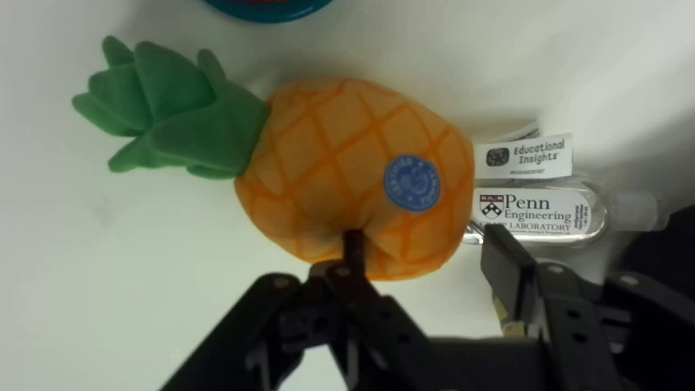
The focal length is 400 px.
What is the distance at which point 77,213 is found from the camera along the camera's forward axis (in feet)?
0.832

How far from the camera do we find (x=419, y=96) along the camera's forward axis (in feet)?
0.641

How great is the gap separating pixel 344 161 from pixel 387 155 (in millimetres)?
16

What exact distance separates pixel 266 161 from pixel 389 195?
0.049 m

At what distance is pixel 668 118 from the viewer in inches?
7.36

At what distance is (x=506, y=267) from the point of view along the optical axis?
0.142 meters

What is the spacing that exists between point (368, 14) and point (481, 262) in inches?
4.70

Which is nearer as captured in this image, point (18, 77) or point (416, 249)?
point (416, 249)

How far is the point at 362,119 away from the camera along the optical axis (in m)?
0.154

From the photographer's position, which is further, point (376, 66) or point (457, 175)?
point (376, 66)

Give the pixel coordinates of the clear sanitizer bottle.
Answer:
(537, 215)

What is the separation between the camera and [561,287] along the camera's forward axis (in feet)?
0.370

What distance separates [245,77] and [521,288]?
6.13 inches

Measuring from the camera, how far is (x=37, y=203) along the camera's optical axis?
0.253 metres

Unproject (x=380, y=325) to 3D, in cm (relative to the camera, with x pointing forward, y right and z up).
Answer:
(9.2, 0.8, -3.0)

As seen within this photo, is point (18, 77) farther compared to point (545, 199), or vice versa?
point (18, 77)

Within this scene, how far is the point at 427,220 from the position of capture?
151mm

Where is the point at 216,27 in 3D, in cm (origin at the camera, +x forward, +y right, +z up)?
(19.1, -6.2, 7.9)
